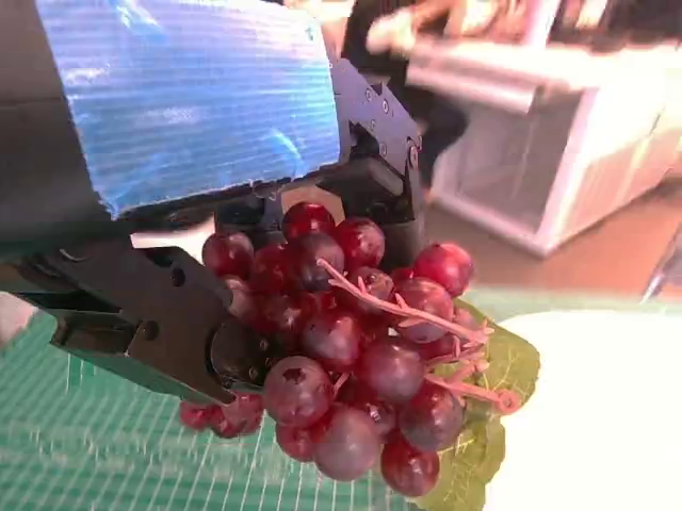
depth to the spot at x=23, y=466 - 23 cm
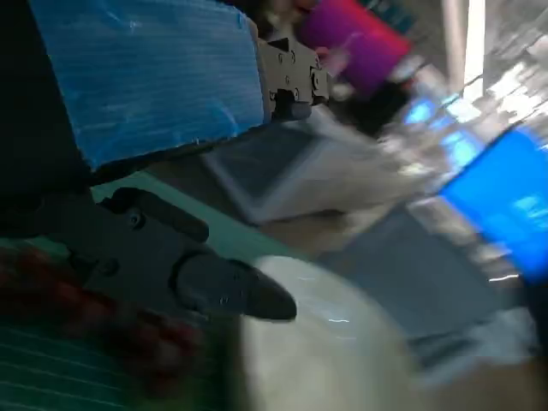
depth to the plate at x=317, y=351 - 39 cm
